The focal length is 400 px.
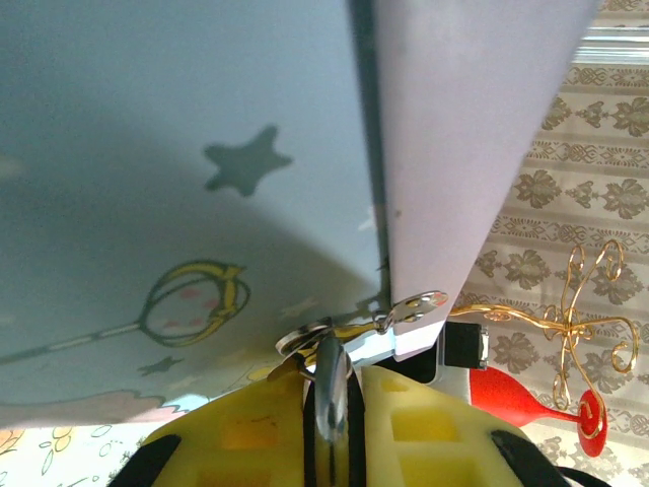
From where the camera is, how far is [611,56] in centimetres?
66.6

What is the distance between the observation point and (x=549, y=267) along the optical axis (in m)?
0.66

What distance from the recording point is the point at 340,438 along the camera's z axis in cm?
5.8

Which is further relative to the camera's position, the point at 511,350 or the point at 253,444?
the point at 511,350

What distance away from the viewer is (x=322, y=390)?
60 mm

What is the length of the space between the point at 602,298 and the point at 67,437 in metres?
0.73

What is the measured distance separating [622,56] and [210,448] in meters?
0.87

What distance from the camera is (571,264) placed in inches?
25.30

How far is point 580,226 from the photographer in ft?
2.14

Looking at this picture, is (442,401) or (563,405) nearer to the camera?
(442,401)

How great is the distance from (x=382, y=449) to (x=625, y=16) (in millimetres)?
830

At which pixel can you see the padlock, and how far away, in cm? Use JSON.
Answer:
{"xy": [329, 391], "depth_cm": 6.0}

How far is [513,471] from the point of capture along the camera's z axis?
5.3 centimetres

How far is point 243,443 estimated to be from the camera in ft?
0.21

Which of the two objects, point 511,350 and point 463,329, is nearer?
point 463,329

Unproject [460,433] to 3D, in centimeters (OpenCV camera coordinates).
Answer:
(2.2, 3.1, 6.4)

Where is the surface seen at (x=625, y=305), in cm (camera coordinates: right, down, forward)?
(47.4, 9.8, 62.4)

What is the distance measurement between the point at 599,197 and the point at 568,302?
18.4cm
